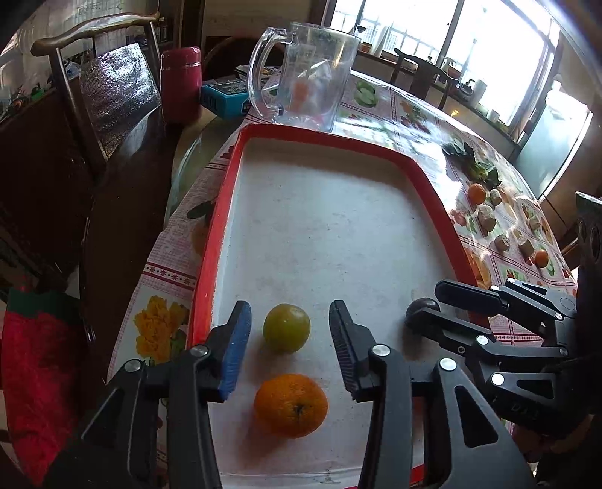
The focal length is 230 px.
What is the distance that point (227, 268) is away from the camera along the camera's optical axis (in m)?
0.149

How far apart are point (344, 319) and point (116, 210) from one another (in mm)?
245

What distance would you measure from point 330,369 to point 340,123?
1.105 ft

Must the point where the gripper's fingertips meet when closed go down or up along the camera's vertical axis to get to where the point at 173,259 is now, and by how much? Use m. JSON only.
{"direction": "up", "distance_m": 0.026}

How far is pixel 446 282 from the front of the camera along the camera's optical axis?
0.139 metres

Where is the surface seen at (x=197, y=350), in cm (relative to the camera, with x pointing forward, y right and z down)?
(7.6, -3.5, 3.9)

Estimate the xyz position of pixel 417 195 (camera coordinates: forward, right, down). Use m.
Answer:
(0.231, 0.147, -0.058)

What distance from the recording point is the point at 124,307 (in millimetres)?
144

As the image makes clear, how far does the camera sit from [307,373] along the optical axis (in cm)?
11.9

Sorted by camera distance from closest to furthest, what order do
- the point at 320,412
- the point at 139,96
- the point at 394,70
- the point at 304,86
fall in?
the point at 320,412 < the point at 304,86 < the point at 139,96 < the point at 394,70

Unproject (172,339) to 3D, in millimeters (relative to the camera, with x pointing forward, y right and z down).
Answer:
(119, -70, 56)

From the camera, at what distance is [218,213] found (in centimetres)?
14.2

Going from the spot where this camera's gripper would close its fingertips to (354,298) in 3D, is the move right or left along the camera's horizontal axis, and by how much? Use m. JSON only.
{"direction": "right", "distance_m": 0.045}

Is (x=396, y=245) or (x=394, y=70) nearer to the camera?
(x=396, y=245)

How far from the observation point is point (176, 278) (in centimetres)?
14.1

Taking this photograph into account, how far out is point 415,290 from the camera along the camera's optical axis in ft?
0.543

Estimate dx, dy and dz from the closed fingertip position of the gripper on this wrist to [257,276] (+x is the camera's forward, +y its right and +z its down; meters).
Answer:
(0.020, -0.020, -0.015)

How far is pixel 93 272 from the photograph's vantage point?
157mm

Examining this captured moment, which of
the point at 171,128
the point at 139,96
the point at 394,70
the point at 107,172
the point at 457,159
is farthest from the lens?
the point at 394,70

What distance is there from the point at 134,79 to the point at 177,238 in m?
0.543

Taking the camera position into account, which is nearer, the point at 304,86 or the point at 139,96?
the point at 304,86

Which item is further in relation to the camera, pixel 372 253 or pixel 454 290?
pixel 372 253

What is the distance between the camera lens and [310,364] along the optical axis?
0.123 metres

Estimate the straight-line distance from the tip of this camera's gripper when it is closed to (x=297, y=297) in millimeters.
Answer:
17

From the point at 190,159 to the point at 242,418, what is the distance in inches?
9.31

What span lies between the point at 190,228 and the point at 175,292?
0.052 meters

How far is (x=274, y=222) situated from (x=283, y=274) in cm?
4.5
